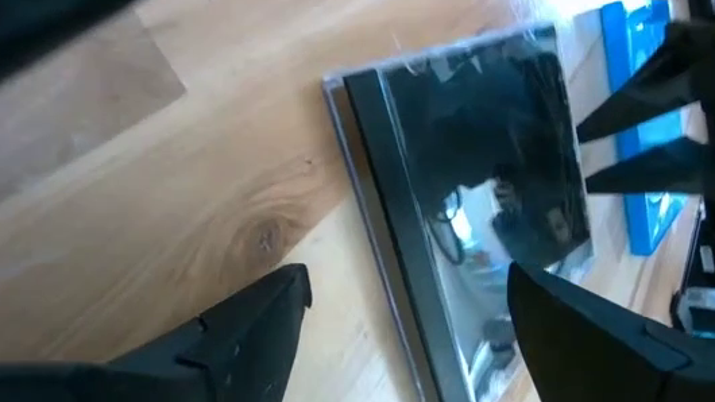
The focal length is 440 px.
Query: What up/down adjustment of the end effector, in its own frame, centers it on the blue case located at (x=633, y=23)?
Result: 0.073 metres up.
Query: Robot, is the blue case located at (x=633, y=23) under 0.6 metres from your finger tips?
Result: Yes.
